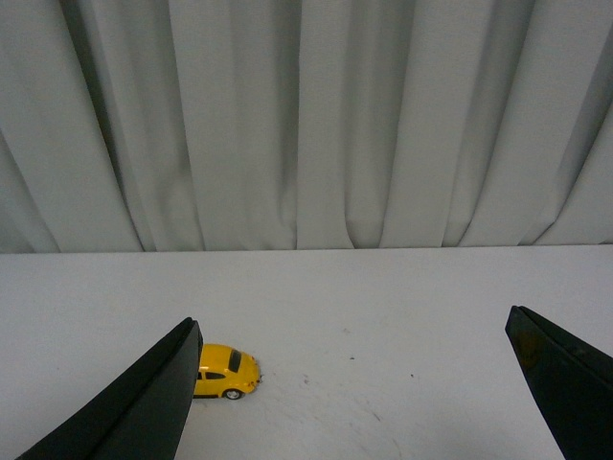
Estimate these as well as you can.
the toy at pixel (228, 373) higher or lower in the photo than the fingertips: lower
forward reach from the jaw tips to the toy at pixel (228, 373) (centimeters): 16
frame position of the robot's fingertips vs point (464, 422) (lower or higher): higher
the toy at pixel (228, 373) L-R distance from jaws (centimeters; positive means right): -8
